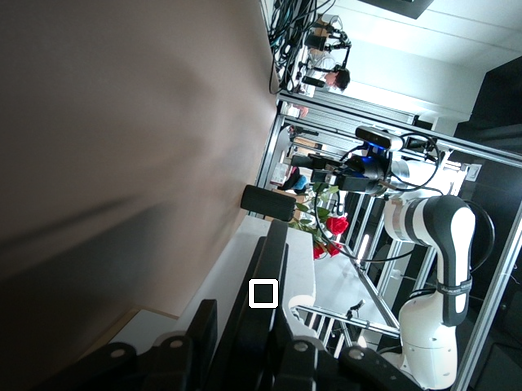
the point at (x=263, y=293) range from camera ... 15.1 centimetres
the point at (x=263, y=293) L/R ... Right
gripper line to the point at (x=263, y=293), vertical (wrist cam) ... 1.8 centimetres up
